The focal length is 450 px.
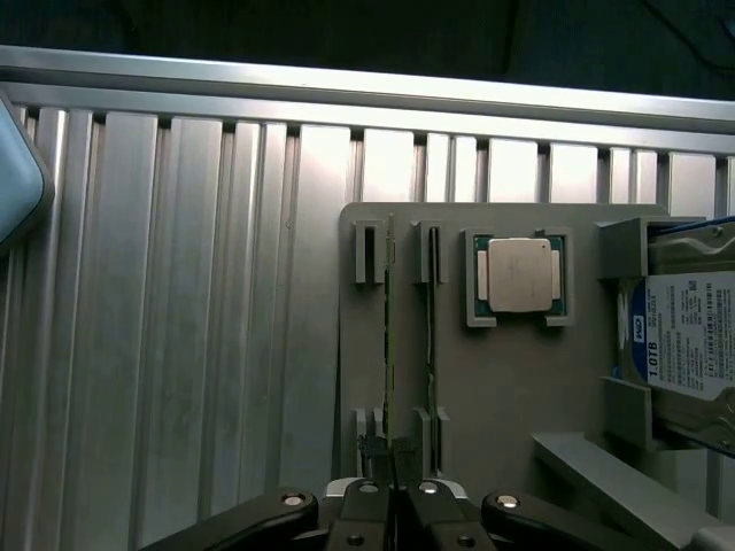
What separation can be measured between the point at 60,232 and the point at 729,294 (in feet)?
1.150

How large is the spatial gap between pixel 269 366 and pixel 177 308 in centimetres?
6.6

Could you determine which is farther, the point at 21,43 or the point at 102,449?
the point at 21,43

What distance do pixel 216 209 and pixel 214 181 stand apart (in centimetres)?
1.7

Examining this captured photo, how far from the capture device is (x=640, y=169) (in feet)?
0.948

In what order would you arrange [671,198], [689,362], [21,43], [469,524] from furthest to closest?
1. [21,43]
2. [671,198]
3. [689,362]
4. [469,524]

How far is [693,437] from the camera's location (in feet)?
0.689

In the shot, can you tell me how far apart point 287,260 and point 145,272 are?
86mm

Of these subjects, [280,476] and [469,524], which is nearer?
[469,524]

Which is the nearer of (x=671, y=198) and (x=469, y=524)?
(x=469, y=524)

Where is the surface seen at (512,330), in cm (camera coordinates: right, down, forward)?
(8.7, 2.9, 27.0)

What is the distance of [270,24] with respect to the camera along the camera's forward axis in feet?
3.697

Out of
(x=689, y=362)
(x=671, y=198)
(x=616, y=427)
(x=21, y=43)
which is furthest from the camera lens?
(x=21, y=43)

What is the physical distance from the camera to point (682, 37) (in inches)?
47.65

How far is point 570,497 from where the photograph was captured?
269mm

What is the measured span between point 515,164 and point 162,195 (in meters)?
0.220

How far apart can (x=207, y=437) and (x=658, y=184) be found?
12.88 inches

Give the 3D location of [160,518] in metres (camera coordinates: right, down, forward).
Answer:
(-0.123, 0.141, 0.266)

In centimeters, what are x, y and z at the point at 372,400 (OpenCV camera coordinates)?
(0.4, 7.0, 26.5)

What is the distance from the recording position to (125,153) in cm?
27.4

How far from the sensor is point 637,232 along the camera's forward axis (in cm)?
24.1

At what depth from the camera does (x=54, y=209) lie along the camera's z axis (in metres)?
0.271

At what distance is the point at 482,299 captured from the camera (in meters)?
0.258
